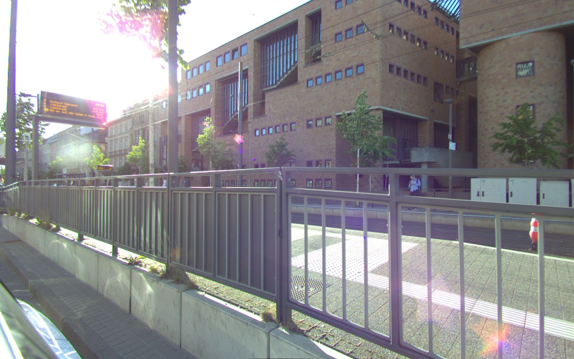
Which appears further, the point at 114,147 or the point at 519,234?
the point at 114,147

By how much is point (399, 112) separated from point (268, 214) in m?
21.1

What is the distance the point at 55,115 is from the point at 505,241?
1223 centimetres

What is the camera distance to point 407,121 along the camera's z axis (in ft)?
106

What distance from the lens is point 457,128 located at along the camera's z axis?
37.9m

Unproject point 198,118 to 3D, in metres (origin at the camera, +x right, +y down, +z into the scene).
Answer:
(-13.91, -9.58, 49.47)

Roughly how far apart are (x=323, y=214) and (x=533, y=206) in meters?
7.65

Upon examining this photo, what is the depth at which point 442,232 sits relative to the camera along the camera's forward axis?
8511 mm

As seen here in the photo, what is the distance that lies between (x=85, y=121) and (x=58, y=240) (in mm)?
5223

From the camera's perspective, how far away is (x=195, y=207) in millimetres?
18083

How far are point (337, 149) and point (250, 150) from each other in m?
10.4

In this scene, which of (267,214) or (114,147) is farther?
(114,147)

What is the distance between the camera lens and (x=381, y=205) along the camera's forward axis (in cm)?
1464

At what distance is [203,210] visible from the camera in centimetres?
1598

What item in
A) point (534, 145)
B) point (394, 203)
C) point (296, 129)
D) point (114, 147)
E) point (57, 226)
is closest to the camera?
point (57, 226)

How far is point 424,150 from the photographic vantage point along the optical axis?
95.7 ft

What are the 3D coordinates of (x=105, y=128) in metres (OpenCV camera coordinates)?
(-5.50, -1.51, 9.25)

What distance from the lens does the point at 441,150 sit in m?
30.3

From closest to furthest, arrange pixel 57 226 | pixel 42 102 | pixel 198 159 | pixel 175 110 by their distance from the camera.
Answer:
pixel 175 110 < pixel 57 226 < pixel 42 102 < pixel 198 159

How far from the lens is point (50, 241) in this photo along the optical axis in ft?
17.3

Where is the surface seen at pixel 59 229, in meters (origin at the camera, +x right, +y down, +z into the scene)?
(-4.21, 0.94, 5.65)

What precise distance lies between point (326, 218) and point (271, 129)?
1046 inches

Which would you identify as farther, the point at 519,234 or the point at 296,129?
the point at 296,129
